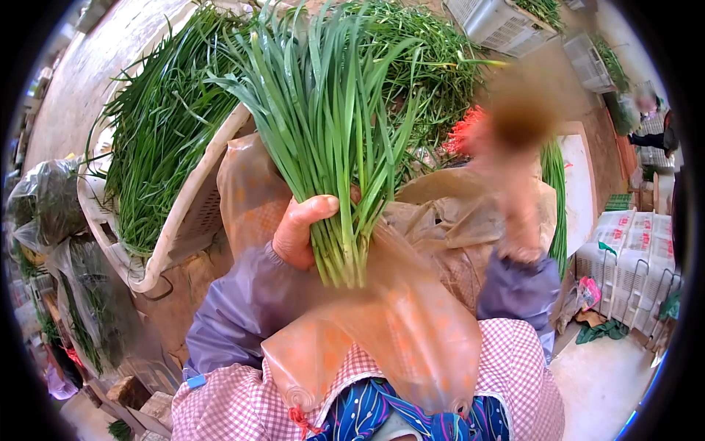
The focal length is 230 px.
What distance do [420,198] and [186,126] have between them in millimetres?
580

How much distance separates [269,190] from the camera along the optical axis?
0.897 ft

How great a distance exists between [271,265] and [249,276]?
3.0cm

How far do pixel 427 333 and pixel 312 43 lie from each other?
36.8cm

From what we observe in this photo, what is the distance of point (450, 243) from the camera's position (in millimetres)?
376

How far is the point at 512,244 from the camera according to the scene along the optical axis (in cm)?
21.7

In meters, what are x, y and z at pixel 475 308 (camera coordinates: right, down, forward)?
(0.227, 0.150, 0.329)

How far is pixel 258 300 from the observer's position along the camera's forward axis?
0.226 metres

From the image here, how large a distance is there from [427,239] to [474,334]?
0.270 meters

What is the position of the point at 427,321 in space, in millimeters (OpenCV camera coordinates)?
(81, 97, 198)

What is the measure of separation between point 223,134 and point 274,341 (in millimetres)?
309

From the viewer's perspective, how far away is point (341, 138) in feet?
0.744

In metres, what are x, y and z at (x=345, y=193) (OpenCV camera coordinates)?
(-0.001, -0.029, 0.221)

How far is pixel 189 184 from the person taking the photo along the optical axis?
303mm

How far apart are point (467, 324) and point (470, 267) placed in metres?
0.167

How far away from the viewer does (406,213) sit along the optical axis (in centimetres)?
52.3

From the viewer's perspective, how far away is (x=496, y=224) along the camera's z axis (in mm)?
325

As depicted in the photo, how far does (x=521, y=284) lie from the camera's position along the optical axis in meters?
0.209
